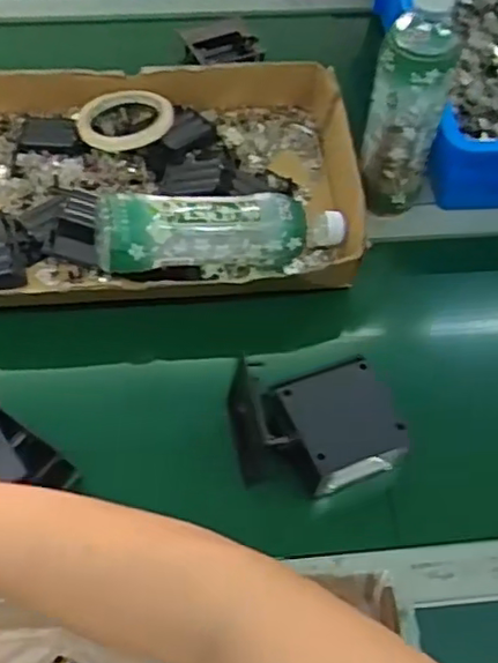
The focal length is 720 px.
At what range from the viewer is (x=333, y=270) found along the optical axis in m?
0.624

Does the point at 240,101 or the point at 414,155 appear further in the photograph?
the point at 240,101

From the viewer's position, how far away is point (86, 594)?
1.220 ft

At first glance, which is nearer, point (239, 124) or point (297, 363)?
point (297, 363)

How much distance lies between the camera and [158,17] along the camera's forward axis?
2.966ft

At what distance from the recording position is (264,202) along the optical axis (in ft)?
2.055

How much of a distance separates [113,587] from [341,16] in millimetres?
794

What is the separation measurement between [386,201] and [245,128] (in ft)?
0.613

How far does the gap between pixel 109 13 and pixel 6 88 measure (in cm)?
21.9

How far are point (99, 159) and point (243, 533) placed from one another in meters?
0.401

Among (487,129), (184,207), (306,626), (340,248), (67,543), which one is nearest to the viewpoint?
(306,626)

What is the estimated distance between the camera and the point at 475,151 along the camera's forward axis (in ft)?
2.185

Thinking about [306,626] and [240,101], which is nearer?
[306,626]

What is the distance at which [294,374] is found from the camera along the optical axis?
562 millimetres

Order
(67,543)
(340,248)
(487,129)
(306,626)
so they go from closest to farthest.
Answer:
(306,626)
(67,543)
(340,248)
(487,129)

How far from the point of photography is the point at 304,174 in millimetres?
743

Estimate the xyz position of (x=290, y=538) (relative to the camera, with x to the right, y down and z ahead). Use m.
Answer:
(0.032, 0.160, 0.546)

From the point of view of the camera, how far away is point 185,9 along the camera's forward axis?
0.904m

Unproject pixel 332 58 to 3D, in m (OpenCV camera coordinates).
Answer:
(0.111, -0.363, 0.973)

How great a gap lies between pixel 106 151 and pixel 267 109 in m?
0.187

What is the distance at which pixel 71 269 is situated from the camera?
0.661m

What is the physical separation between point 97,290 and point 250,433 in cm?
17.7

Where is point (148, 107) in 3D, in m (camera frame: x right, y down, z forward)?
(-0.106, -0.235, 0.770)
